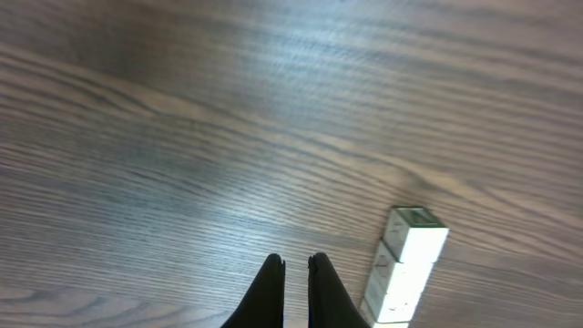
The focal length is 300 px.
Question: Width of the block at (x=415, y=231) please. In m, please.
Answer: 0.044 metres

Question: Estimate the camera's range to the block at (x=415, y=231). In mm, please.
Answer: 204 millimetres

